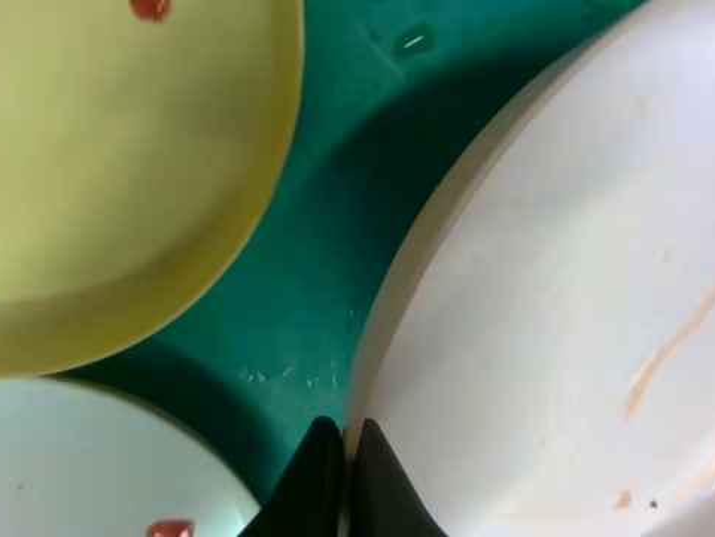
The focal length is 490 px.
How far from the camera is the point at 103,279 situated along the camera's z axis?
0.153m

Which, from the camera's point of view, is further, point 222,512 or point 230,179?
point 222,512

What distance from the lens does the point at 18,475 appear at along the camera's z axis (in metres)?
0.172

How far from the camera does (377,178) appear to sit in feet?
0.505

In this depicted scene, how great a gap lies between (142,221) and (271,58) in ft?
0.208

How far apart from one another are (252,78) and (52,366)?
104 mm

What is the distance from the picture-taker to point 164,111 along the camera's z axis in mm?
140

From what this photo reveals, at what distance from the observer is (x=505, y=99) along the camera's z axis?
0.150 m

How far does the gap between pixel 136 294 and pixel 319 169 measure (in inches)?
2.77

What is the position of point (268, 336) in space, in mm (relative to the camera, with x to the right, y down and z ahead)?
(-31, 24, 168)

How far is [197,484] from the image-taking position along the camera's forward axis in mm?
178

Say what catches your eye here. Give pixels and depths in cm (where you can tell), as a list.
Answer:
- tray [312,299]: 16.5 cm
- white plate [581,299]

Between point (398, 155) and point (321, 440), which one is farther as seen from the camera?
point (398, 155)

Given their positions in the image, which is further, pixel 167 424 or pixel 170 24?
pixel 167 424

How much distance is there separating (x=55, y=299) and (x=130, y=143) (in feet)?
0.185

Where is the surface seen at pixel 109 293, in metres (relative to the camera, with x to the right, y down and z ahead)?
(-0.080, 0.008, 0.153)

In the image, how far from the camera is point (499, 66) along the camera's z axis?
0.482 feet

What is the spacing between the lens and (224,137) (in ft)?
0.472
